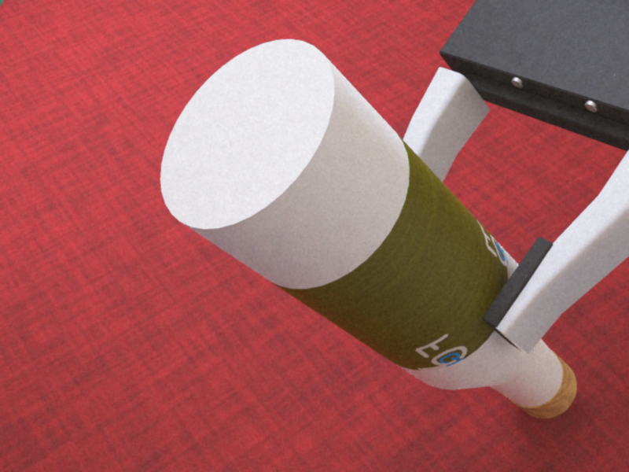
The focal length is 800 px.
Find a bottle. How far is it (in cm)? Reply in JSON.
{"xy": [349, 223], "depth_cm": 21.6}
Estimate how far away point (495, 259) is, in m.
0.28
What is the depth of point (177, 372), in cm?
40.8
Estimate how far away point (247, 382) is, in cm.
40.3
